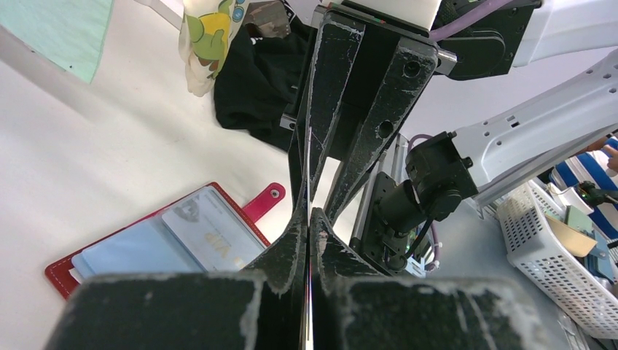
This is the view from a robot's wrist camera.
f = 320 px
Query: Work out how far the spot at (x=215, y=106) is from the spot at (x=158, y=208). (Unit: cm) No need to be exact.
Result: 17 centimeters
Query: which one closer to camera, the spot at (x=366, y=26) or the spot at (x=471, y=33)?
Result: the spot at (x=366, y=26)
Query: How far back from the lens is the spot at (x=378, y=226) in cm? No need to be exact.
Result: 44 centimeters
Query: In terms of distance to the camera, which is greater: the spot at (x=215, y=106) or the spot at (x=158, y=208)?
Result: the spot at (x=215, y=106)
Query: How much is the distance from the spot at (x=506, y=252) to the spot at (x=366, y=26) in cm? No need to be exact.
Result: 69 centimeters
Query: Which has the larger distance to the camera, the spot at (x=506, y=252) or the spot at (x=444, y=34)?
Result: the spot at (x=506, y=252)
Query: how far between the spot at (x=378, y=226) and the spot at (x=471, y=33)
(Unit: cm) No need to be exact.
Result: 28 centimeters
